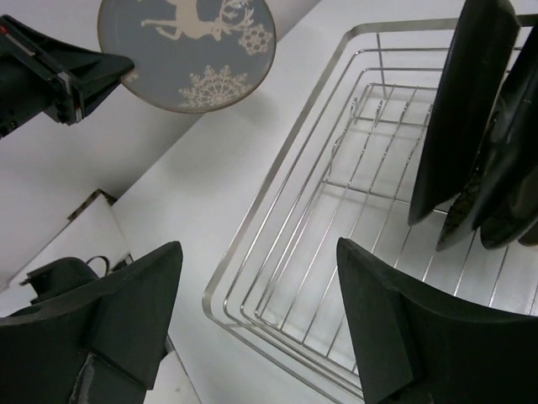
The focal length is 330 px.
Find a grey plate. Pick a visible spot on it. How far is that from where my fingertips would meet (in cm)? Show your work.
Where the fingertips would meet: at (259, 247), depth ~ 14.9 cm
Grey plate: at (203, 54), depth ~ 40.1 cm
Ahead = object depth - fingertip depth = 40.1 - 14.9 = 25.2 cm
Right of the fingertips ~ -7.7 cm
Down from the fingertips ~ -20.1 cm
Distance = sqrt(ahead**2 + right**2 + down**2) = sqrt(25.2**2 + (-7.7)**2 + (-20.1)**2) = 33.1 cm
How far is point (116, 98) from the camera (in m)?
0.606
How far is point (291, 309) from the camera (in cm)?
40.2
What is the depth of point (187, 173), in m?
0.606
